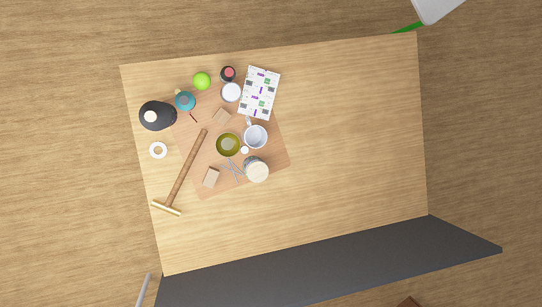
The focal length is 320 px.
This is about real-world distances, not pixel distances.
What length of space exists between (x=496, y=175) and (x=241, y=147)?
2.071m

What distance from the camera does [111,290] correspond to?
183.3 cm

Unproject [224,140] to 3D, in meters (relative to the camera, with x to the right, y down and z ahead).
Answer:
(-0.176, -0.049, 1.180)

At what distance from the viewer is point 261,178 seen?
1.102 metres

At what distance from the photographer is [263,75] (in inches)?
45.64

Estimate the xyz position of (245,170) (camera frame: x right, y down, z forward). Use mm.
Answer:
(-92, 60, 1120)

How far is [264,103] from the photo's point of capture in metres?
1.174

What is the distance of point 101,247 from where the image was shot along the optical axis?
1.790 m

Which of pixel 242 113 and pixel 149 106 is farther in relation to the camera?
pixel 242 113

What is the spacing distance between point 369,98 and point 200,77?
2.209ft

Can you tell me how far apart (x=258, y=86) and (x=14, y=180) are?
1.444m

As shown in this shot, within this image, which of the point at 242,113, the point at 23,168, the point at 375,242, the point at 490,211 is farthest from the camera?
the point at 490,211

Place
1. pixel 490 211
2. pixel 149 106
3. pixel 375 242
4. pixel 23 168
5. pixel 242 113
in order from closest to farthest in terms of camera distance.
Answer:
pixel 149 106 → pixel 242 113 → pixel 375 242 → pixel 23 168 → pixel 490 211

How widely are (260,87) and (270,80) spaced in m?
0.045

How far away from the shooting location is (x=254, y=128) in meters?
1.198

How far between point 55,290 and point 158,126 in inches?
59.38

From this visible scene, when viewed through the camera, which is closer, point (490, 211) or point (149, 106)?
point (149, 106)

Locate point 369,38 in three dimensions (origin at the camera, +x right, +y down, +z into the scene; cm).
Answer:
(38.9, -45.7, 125.0)

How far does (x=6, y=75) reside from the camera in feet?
5.206

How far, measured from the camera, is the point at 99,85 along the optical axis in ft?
5.510

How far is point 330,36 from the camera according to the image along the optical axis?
6.238 ft

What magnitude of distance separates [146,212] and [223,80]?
1.091 meters

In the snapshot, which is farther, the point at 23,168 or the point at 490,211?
the point at 490,211
